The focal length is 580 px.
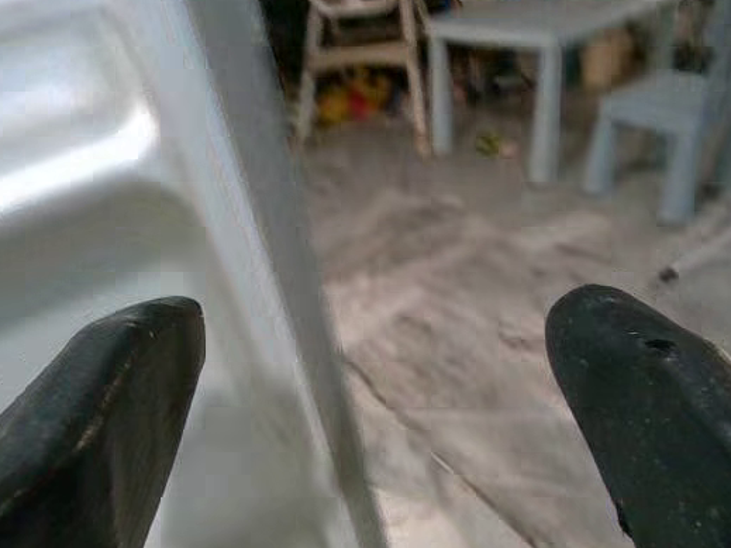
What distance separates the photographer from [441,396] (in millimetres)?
1113

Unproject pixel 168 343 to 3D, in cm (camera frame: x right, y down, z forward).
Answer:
(-2.8, 1.0, 8.2)

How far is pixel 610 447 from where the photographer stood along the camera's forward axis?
81 mm

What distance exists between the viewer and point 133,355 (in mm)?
70

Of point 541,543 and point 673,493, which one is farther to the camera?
point 541,543

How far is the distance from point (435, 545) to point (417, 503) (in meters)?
0.075

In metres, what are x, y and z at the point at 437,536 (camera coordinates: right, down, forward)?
(0.114, 0.418, 0.905)

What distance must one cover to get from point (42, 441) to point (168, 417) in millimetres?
25

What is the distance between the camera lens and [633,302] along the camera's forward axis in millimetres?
102

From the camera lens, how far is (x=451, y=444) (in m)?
1.026

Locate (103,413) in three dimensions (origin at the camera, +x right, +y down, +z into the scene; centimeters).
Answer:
(-2.9, 1.5, 6.2)

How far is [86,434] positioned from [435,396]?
3.583 ft

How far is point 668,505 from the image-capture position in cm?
6.9

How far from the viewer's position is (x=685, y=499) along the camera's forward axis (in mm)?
66

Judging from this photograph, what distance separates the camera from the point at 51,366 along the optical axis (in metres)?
0.074

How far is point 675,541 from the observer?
68 millimetres

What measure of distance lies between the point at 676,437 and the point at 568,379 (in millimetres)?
33
